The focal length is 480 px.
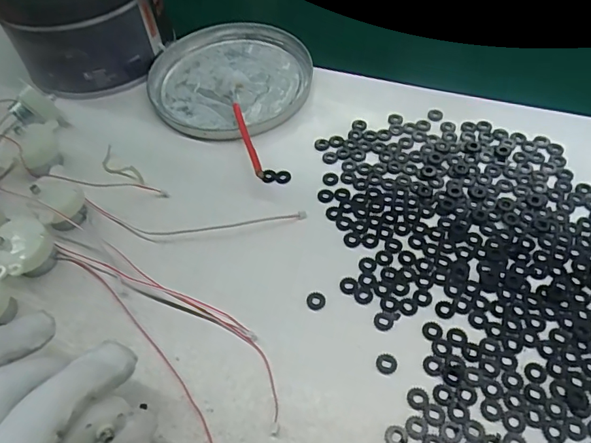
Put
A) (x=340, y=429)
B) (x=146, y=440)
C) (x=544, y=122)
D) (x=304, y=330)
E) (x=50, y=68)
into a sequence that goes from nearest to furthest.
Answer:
(x=146, y=440) → (x=340, y=429) → (x=304, y=330) → (x=544, y=122) → (x=50, y=68)

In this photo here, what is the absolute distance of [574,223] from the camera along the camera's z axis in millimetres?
292

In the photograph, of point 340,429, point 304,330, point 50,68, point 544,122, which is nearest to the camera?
point 340,429

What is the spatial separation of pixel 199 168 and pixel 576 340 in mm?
252

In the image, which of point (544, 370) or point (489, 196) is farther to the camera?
point (489, 196)

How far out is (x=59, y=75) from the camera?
0.378 meters

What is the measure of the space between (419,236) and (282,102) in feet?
0.515

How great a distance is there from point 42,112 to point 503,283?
34.6 cm

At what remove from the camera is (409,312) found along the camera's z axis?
0.265 meters

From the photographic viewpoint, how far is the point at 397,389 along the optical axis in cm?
24.1

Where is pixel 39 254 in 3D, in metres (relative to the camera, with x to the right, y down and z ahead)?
(-0.150, 0.019, 0.281)

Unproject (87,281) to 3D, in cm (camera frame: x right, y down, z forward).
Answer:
(-12.5, 3.6, 28.8)

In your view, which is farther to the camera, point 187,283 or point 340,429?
point 187,283

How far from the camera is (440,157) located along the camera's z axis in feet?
1.076

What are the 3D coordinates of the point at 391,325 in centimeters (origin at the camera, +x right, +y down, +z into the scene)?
(5.3, 5.7, 26.1)

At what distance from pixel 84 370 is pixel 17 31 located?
11.40 inches

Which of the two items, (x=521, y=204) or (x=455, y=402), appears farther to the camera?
(x=521, y=204)

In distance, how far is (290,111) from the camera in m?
0.367

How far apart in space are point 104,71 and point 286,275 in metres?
0.227

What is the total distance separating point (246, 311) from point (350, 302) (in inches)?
2.32

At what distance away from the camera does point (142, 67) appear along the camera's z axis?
389 millimetres

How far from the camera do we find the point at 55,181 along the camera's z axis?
302 millimetres

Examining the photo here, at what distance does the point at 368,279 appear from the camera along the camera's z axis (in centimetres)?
27.8
